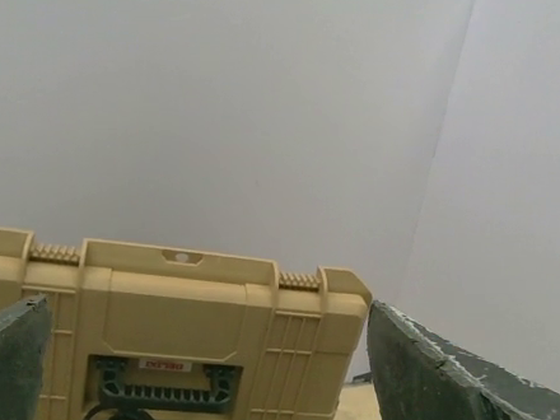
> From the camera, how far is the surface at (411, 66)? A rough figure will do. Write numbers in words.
One thousand eighty-seven millimetres.
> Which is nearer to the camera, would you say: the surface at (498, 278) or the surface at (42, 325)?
The surface at (42, 325).
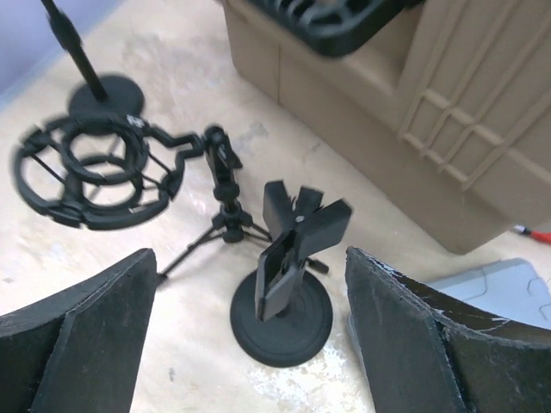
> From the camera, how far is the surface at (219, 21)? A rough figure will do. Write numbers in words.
Six hundred seventeen millimetres.
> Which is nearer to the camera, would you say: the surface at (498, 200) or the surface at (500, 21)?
The surface at (500, 21).
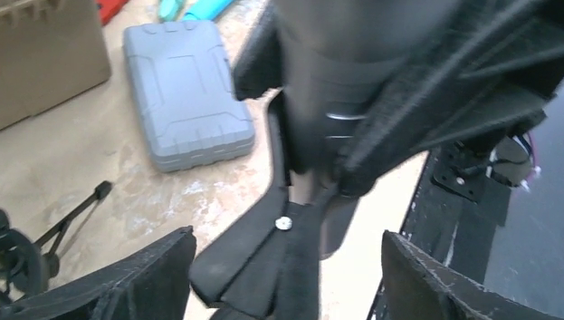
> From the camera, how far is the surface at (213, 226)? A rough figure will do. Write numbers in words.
Four hundred thirty-eight millimetres.
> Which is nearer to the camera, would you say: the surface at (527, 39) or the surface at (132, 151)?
The surface at (527, 39).
